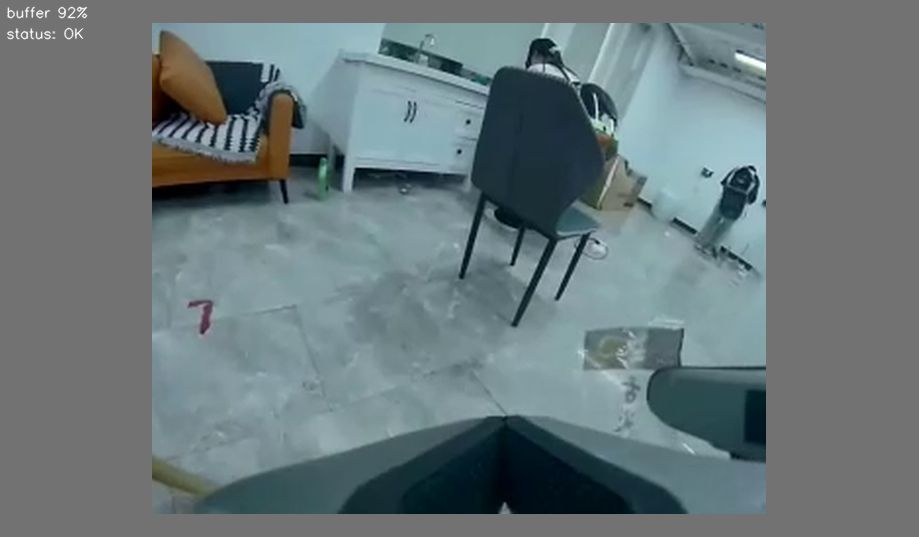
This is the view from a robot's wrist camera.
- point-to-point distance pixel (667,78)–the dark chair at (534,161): 4.64 metres.
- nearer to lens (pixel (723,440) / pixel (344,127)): Pixel (723,440).
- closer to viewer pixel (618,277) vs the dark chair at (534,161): The dark chair at (534,161).
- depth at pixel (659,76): 3.21 metres.
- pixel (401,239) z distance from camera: 1.41 metres.
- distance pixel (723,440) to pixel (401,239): 1.40 metres.
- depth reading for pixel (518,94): 0.72 metres.
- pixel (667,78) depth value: 3.33 metres.
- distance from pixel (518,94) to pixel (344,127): 1.25 metres.
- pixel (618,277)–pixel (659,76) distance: 3.72 metres.
